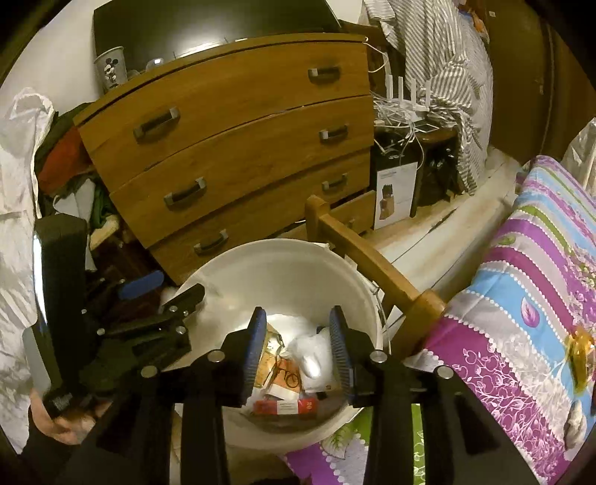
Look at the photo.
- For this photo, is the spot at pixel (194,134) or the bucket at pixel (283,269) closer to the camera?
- the bucket at pixel (283,269)
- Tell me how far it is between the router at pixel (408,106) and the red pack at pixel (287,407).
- 120.4 cm
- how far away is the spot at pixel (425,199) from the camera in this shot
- 100.6 cm
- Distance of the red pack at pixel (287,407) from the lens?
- 26.8 cm
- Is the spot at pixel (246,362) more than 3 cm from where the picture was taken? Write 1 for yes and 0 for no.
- 1
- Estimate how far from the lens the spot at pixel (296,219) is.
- 74.8 cm
